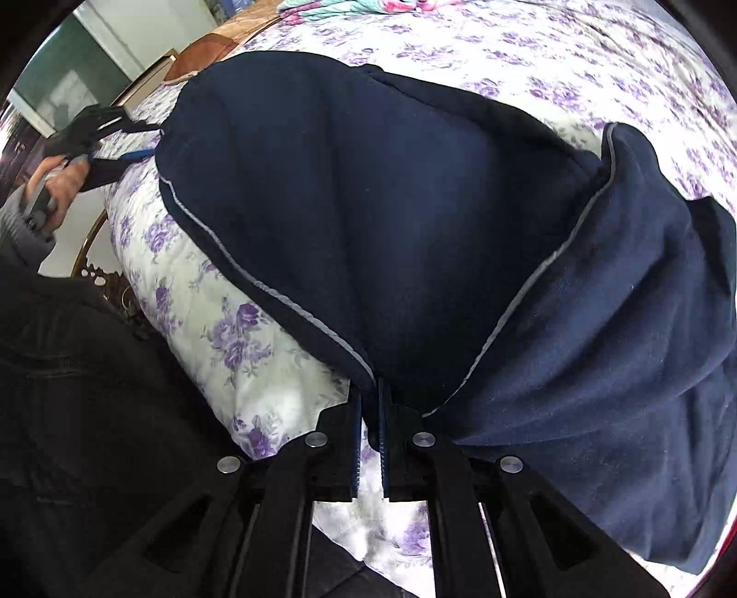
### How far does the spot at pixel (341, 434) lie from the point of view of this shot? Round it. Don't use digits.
eight centimetres

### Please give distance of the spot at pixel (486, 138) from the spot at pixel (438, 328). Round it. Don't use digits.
twelve centimetres

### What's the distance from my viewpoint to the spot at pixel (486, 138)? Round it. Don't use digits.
fourteen centimetres

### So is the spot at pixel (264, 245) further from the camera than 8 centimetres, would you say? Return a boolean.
true

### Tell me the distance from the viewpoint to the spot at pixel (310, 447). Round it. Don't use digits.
seven centimetres

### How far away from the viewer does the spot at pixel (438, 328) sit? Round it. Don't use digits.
thirteen centimetres

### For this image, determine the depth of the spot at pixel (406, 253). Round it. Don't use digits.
thirteen centimetres

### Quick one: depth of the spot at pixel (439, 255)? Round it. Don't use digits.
thirteen centimetres

